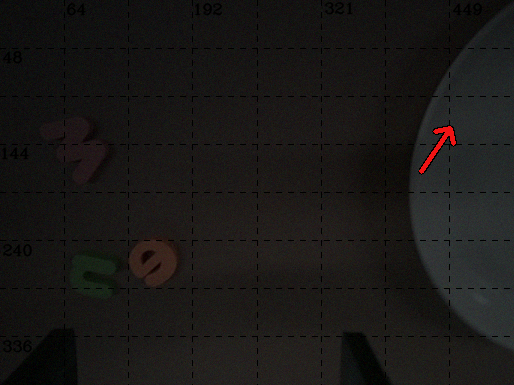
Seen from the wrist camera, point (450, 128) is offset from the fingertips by twelve centimetres right.
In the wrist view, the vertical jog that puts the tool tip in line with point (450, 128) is eight centimetres up.
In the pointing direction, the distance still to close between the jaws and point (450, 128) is seven centimetres.
